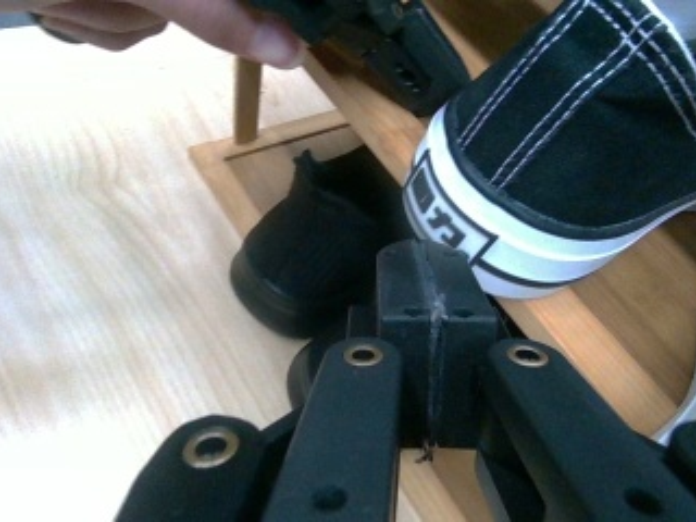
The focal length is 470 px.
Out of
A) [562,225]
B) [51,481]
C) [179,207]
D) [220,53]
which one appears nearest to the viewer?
[562,225]

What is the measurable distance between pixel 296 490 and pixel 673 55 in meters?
0.114

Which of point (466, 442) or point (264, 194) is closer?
point (466, 442)

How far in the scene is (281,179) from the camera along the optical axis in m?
0.393

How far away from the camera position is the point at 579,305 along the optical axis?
0.493 ft

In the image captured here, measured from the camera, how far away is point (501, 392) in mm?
68

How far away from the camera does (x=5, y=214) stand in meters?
0.330

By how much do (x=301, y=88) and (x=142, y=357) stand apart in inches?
11.71

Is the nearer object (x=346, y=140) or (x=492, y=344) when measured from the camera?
(x=492, y=344)

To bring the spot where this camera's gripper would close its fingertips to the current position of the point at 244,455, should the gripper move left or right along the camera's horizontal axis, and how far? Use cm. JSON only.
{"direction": "left", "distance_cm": 2.6}

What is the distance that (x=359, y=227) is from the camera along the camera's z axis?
24.6cm

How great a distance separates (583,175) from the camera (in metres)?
0.115

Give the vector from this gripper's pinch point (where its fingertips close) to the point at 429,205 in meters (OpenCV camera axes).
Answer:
(0.008, -0.021, 0.014)

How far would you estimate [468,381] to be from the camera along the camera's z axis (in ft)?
0.266

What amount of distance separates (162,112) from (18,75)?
0.116 meters

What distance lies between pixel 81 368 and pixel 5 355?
42 millimetres

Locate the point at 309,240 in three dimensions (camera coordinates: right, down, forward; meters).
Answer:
(-0.020, -0.011, 0.258)

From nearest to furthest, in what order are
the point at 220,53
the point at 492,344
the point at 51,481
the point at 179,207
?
the point at 492,344, the point at 51,481, the point at 179,207, the point at 220,53

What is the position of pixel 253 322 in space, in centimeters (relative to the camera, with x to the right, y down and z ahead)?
(-6.4, 4.2, 32.6)

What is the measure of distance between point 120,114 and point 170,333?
207mm

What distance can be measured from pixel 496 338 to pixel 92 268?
312mm

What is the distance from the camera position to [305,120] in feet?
1.427

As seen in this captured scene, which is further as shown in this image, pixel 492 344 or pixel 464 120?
pixel 464 120

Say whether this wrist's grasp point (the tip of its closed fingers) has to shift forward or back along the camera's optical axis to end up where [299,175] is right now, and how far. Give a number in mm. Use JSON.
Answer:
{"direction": "forward", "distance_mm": 127}

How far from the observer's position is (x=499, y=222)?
0.403ft

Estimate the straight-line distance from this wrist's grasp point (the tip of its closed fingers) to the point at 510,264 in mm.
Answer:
36

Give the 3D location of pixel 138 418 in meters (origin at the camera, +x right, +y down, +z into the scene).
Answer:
(-0.121, 0.091, 0.279)
